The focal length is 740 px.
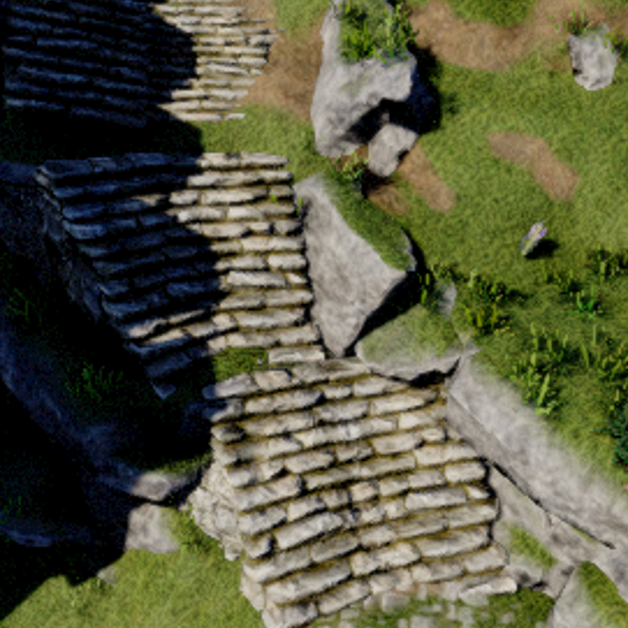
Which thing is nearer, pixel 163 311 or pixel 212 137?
pixel 163 311

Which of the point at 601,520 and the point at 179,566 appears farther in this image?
the point at 179,566

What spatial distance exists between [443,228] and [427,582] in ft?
19.5

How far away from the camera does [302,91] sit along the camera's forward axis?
14.0 meters

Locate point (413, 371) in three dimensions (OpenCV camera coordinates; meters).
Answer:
(1.60, 0.91, 11.42)

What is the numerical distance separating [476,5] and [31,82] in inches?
333

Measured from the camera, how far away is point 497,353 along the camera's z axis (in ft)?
36.5

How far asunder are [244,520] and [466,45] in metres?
10.0

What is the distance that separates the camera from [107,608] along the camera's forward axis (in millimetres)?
11556

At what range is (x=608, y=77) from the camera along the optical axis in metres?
14.2

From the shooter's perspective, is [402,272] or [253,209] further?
[253,209]

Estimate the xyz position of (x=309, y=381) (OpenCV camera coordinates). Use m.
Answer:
(0.00, 1.06, 11.79)

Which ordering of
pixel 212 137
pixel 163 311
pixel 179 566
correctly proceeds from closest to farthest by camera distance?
1. pixel 179 566
2. pixel 163 311
3. pixel 212 137

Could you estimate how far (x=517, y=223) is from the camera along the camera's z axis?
522 inches

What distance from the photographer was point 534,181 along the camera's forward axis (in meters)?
13.5

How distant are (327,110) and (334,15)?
2.23 m

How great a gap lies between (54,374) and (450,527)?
624 cm

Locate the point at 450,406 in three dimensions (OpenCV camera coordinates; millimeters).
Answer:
(2151, 1435, 11226)

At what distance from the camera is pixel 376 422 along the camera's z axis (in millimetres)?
11675

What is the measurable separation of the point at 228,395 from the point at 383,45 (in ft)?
21.8

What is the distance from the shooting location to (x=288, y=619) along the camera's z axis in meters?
9.94

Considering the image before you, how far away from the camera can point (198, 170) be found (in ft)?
43.4

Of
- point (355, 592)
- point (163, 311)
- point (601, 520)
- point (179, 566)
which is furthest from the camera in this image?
point (163, 311)
